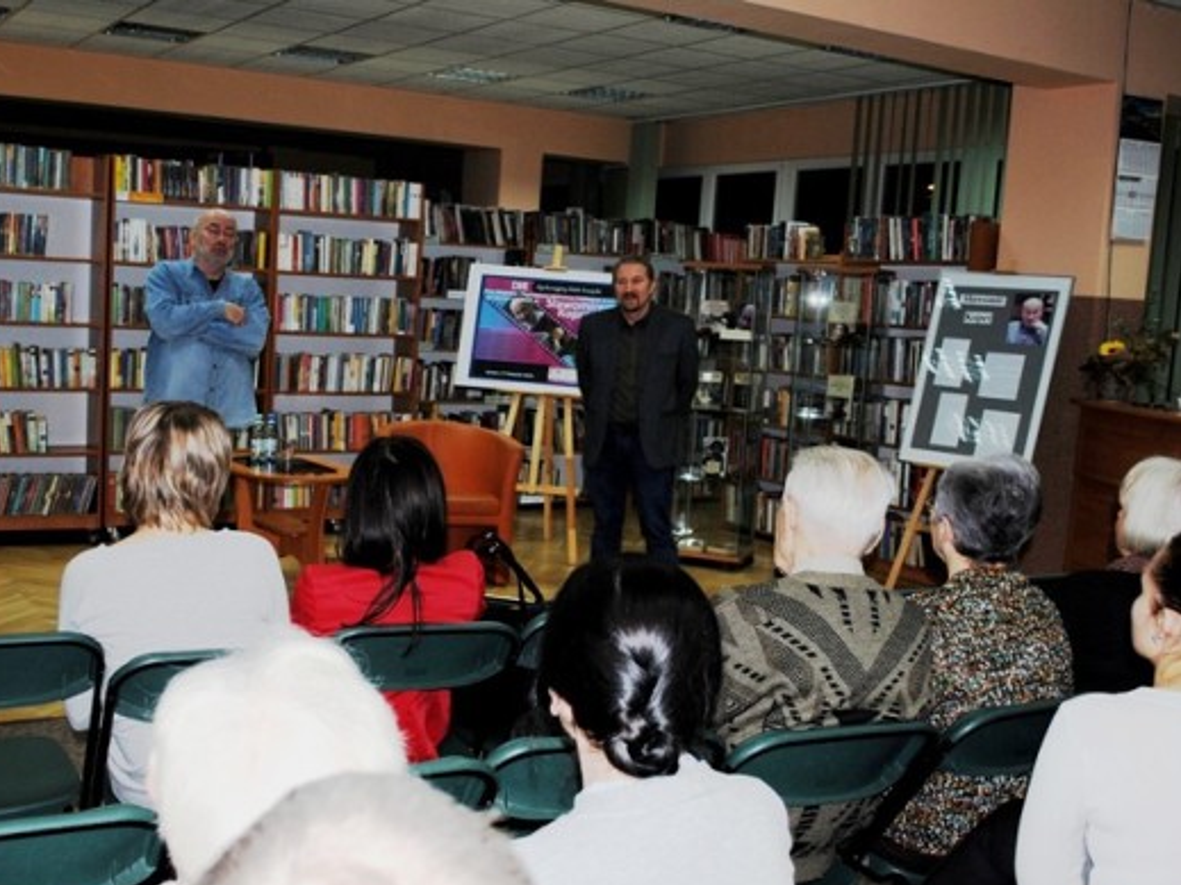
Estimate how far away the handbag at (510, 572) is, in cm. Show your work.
Edge pixels: (471, 540), (530, 624)
True size ≈ 28.5 cm
Size in pixels = √((530 - 471)² + (624 - 540)²) = 103 px
Focal length ≈ 1380 px
Distance = focal length · true size / size in pixels = 1380 · 28.5 / 103 = 381.8 cm
